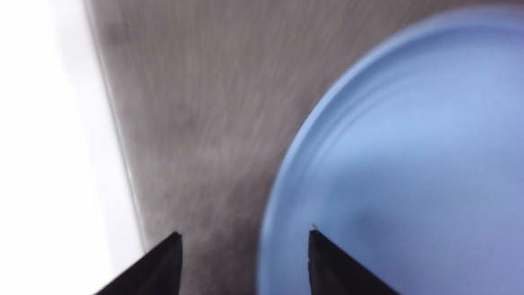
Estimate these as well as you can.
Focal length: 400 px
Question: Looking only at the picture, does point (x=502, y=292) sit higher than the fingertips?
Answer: No

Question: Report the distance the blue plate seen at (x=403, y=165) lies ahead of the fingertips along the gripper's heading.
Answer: 5.6 cm

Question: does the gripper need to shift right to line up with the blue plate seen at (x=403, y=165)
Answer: Yes

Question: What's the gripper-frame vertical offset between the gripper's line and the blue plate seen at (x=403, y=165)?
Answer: Up: 0.2 cm

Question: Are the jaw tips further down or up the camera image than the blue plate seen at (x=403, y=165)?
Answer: Down

